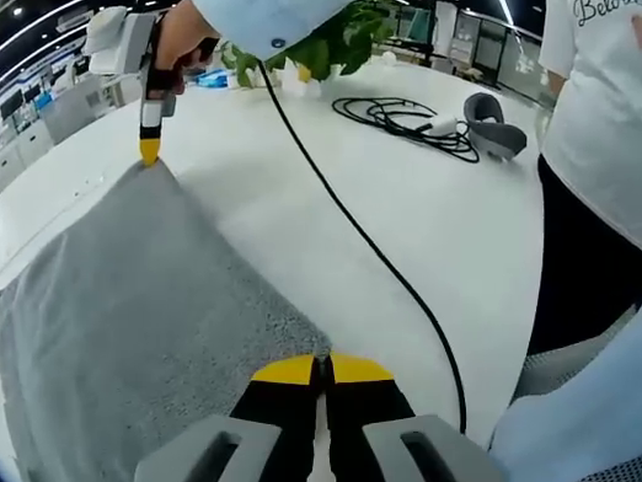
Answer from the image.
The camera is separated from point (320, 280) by 211mm.
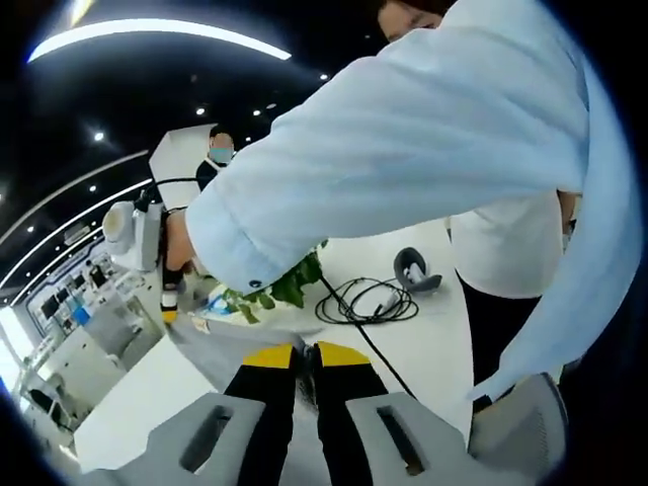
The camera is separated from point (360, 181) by 112mm.
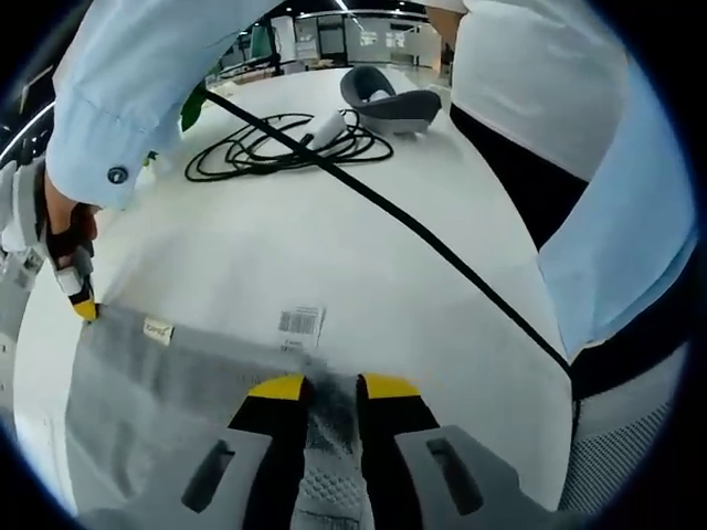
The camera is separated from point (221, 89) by 687mm.
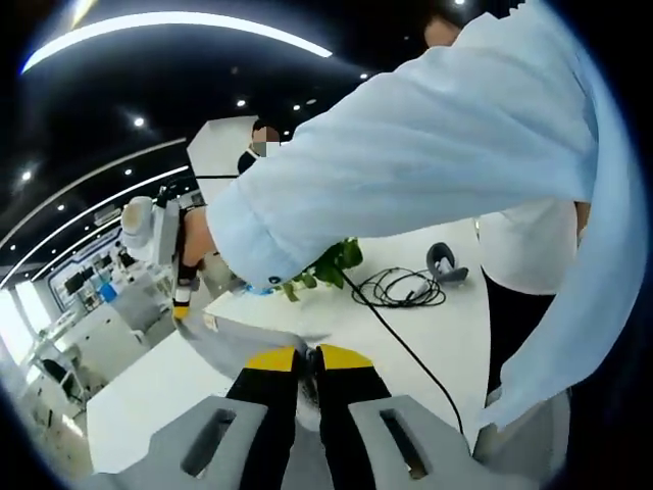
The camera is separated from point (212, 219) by 185mm.
